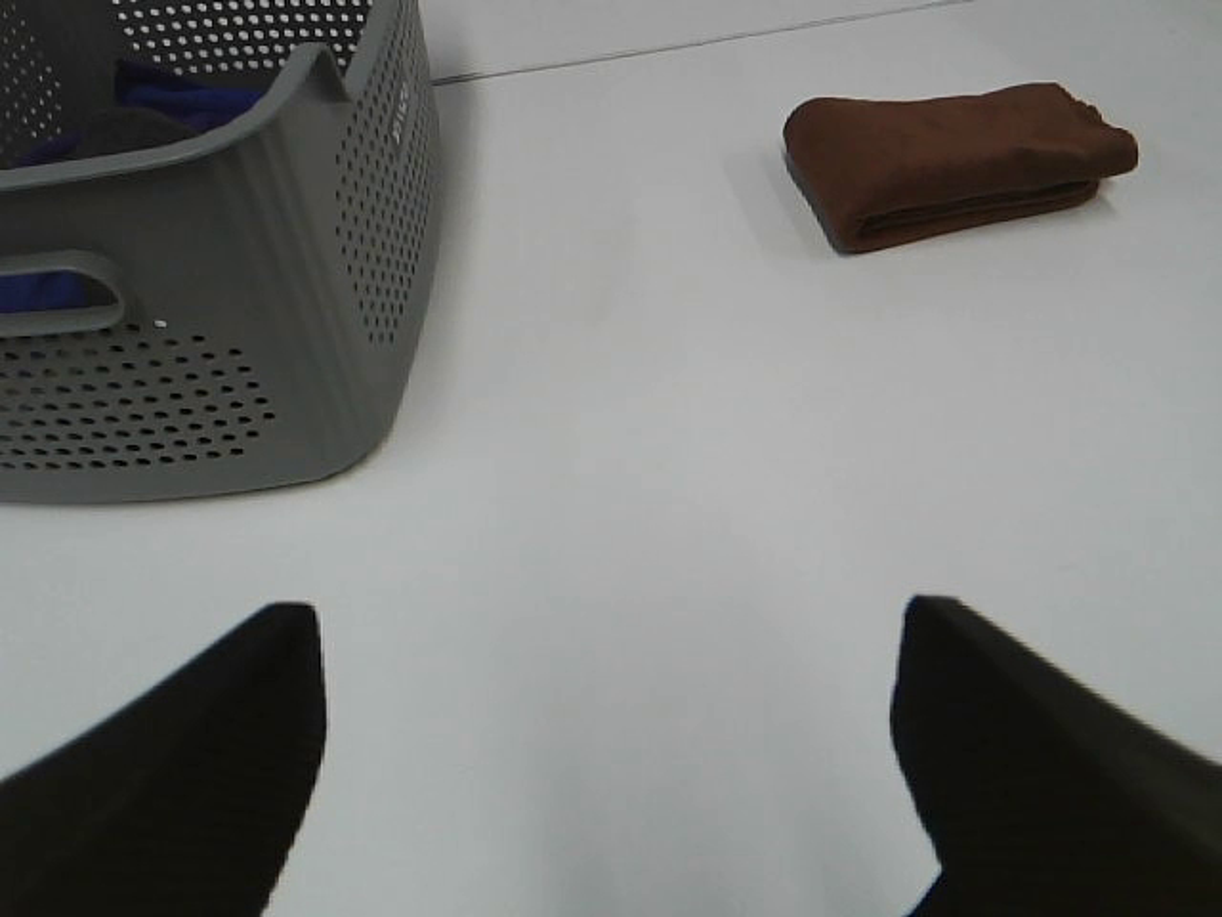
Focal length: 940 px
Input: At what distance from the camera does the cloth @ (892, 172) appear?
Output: The cloth @ (892, 172) appears at a camera distance of 51.6 cm.
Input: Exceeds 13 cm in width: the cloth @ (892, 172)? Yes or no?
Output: no
